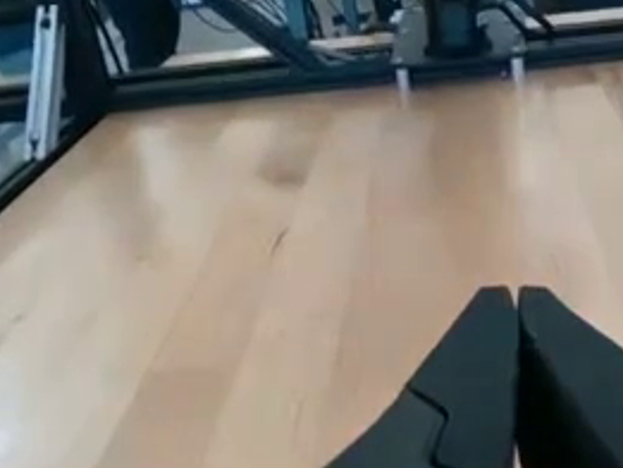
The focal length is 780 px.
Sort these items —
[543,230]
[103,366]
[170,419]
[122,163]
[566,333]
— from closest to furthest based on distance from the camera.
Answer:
[566,333] < [170,419] < [103,366] < [543,230] < [122,163]

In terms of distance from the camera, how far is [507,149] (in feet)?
1.804

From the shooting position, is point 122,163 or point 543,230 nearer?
point 543,230

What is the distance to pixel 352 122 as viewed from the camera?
658 millimetres

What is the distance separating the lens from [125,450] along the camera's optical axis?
0.350m

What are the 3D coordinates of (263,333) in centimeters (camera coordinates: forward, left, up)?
(40.7, 2.2, -5.0)

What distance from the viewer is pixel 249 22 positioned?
746 millimetres

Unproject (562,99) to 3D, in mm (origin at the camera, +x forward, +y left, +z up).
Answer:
(624, -212, 114)

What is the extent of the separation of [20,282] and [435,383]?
0.475 m

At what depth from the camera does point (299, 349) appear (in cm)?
38.6

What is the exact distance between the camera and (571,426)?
0.257ft

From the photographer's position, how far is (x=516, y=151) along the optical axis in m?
0.543

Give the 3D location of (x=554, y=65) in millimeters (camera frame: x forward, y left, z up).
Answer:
(702, -231, 160)

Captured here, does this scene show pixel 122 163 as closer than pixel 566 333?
No

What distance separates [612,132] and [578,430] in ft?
1.687

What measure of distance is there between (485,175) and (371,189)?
0.080 meters

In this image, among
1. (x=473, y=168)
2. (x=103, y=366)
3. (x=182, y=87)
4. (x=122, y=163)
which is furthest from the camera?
(x=182, y=87)

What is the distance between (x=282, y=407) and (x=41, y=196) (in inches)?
14.05

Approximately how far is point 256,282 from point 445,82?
0.350 metres

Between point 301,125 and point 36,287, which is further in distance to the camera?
point 301,125

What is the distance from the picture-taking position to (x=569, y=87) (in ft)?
2.114

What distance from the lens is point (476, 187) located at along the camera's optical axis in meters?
0.504

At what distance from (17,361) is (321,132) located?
1.012 feet
